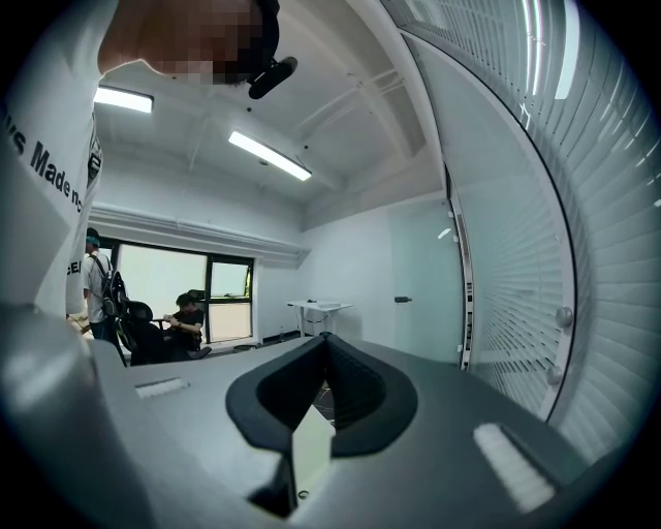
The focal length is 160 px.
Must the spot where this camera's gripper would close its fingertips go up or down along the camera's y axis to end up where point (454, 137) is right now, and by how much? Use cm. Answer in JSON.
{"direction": "up", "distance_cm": 69.8}

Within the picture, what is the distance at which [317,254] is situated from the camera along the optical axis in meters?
3.192

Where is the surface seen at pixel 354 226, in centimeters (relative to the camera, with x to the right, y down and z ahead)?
(45.4, -58.1, 267.1)

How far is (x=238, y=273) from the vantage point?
2.845m

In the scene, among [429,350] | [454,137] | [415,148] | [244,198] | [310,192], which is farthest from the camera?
[310,192]

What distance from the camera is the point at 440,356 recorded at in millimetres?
1493

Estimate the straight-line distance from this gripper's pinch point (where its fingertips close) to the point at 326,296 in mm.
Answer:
2854

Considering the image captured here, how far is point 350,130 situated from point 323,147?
502 mm

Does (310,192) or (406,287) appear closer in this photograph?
(406,287)

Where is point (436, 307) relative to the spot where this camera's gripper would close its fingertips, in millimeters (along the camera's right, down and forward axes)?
(1303, 517, 1520)

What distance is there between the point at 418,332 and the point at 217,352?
3.082m

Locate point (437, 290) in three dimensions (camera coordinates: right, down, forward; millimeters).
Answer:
(1312, 372, 1652)

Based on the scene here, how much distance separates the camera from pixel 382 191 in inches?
96.14

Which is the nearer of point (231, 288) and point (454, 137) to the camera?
point (454, 137)

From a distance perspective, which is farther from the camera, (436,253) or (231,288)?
(231,288)

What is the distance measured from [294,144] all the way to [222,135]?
107.6 centimetres

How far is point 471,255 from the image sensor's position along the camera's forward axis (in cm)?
85.5

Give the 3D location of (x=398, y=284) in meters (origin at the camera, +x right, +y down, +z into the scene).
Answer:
(0.919, 0.325, 1.958)

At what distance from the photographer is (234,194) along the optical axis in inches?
97.28

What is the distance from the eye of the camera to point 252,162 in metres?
2.245

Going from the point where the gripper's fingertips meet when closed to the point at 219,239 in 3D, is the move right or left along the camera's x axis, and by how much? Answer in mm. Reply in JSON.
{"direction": "left", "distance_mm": 1738}

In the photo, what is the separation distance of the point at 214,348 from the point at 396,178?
4.133m

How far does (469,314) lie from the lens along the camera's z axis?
4.729 ft

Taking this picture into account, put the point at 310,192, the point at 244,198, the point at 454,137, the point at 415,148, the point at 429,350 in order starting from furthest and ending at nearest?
the point at 310,192 → the point at 244,198 → the point at 415,148 → the point at 429,350 → the point at 454,137

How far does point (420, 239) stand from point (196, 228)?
295.6cm

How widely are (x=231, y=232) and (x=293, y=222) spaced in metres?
1.619

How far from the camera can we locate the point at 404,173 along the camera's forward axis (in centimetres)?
222.5
